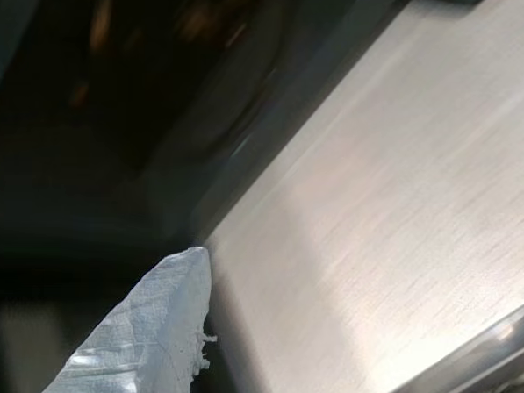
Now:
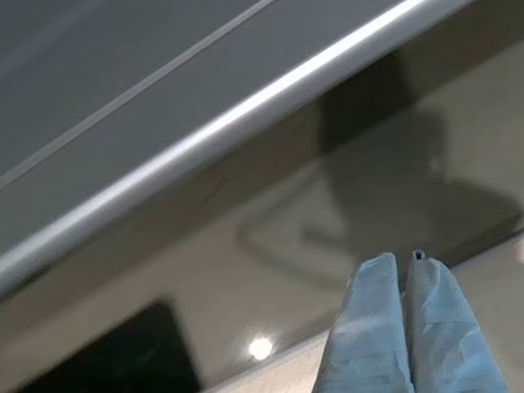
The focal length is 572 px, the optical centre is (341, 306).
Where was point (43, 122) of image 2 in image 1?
out of view
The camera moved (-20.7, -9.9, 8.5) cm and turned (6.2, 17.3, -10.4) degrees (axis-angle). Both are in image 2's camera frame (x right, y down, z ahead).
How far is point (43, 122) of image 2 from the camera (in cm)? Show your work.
In image 1: out of view, so can't triangulate
Depth by eye ~ 17.8 cm
